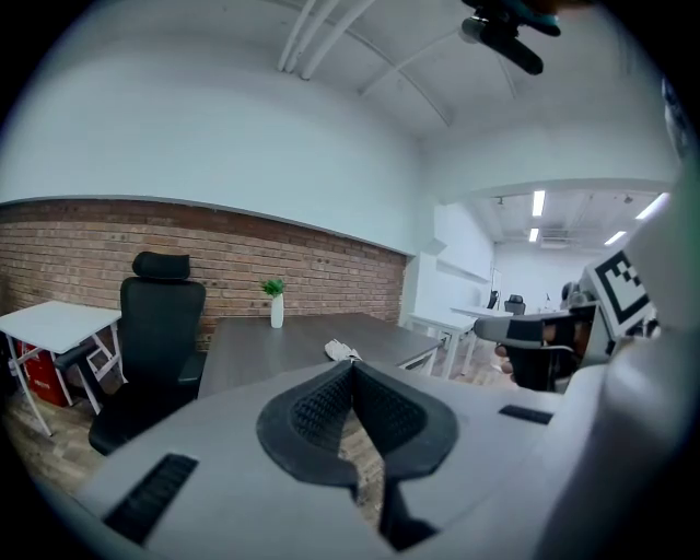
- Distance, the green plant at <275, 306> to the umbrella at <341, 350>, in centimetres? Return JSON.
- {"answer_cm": 51.3}
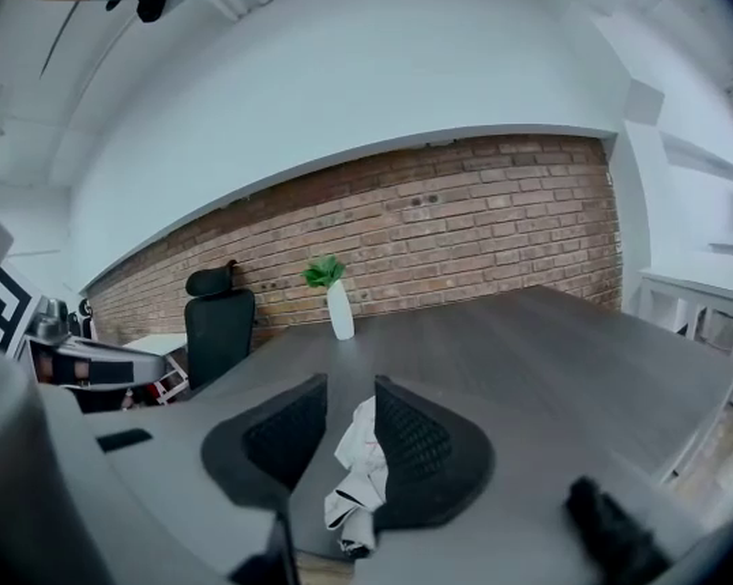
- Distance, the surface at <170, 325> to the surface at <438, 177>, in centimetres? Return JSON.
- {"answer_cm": 195.2}
